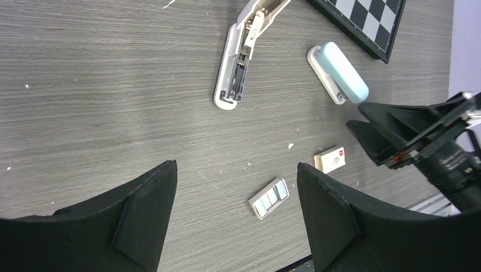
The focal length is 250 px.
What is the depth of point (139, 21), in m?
0.249
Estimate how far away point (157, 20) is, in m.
0.258
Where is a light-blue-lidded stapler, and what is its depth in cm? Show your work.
Pixel: (336, 73)
Opposite edges: (323, 84), (351, 65)
Apparent size = √((351 − 323)² + (84 − 65)²) = 34 px
True size ≈ 4.7 cm
Distance = focal length × true size ÷ apparent size = 250 × 4.7 ÷ 34 = 34.6 cm
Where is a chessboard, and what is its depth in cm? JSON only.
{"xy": [366, 18], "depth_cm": 39.3}
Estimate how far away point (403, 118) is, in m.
0.312
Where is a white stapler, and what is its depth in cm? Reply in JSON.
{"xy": [261, 11], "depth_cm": 26.4}
